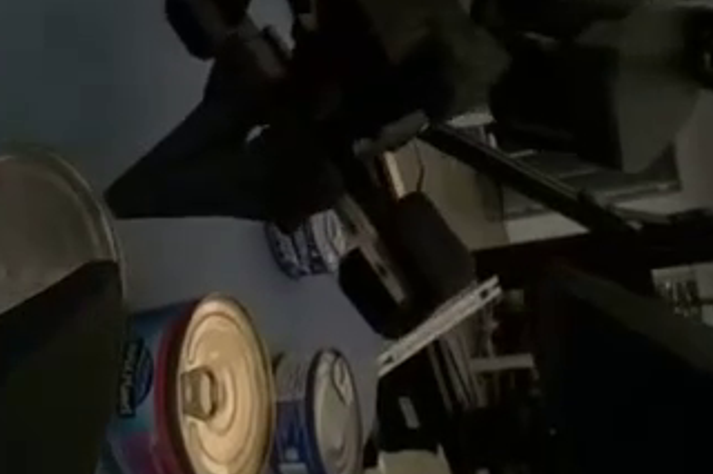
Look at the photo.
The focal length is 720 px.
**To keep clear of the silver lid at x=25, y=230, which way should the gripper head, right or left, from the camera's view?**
right

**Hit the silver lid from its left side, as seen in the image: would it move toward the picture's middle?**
yes

